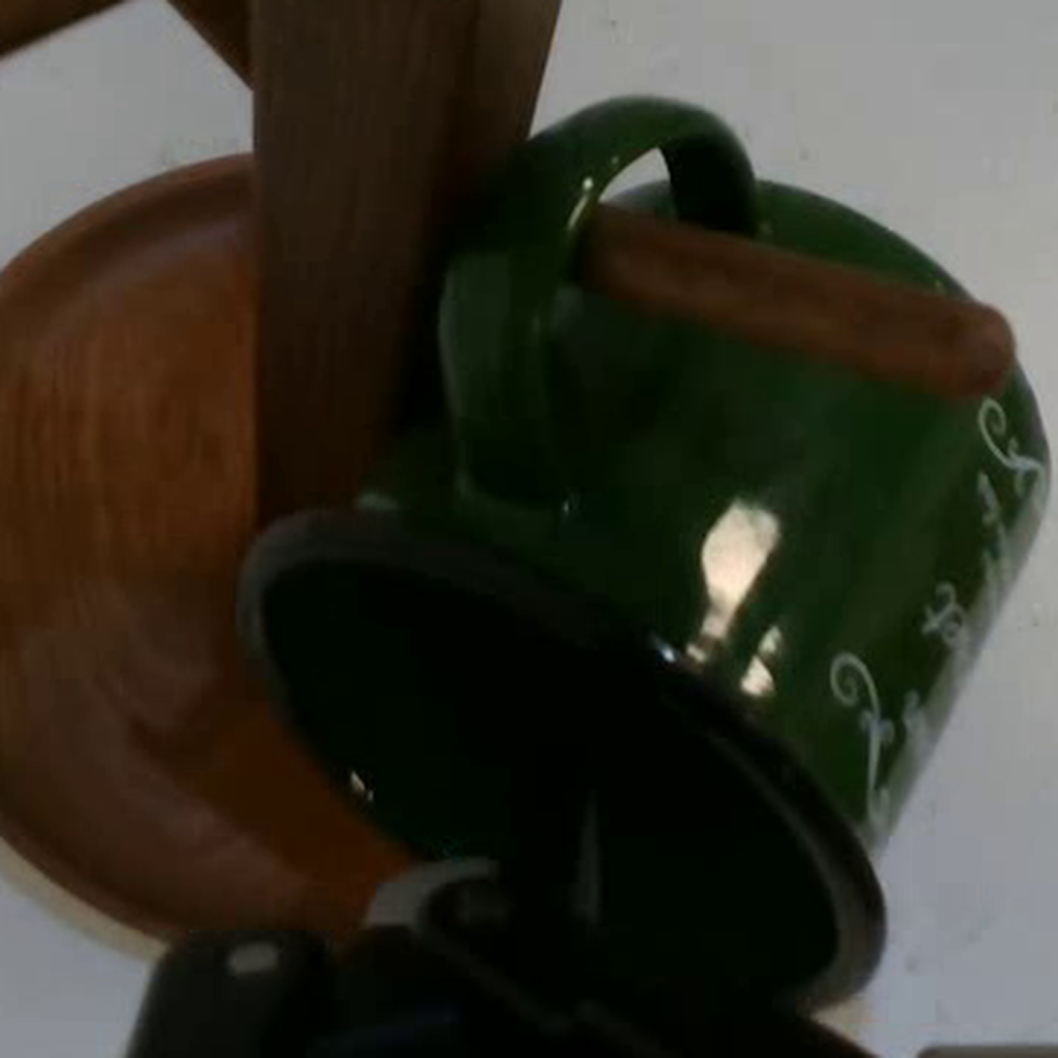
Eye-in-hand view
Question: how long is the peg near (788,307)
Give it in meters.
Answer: 0.04 m

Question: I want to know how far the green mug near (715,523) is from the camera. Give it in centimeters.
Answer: 19 cm

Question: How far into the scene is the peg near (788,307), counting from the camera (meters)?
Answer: 0.17 m

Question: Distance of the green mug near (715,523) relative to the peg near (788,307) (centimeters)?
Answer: 3 cm

